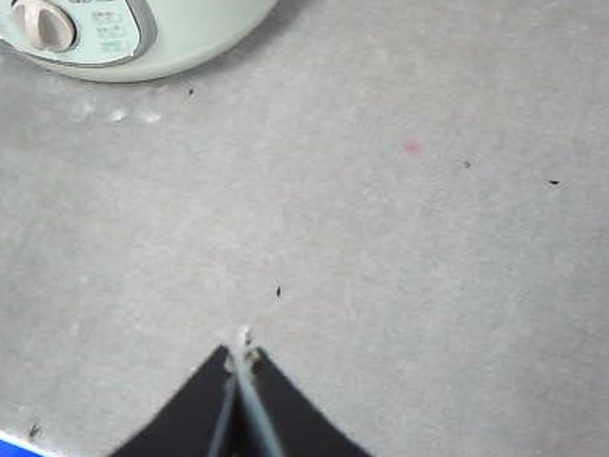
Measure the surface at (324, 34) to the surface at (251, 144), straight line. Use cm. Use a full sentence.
In the real scene, the surface at (324, 34) and the surface at (251, 144) are separated by 10.4 centimetres, point to point.
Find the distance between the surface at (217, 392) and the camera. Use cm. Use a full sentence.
From where the picture was taken, the surface at (217, 392) is about 10.7 centimetres away.
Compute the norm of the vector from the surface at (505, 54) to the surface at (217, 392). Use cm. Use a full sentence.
Going straight from the surface at (505, 54) to the surface at (217, 392) covers 43.8 centimetres.
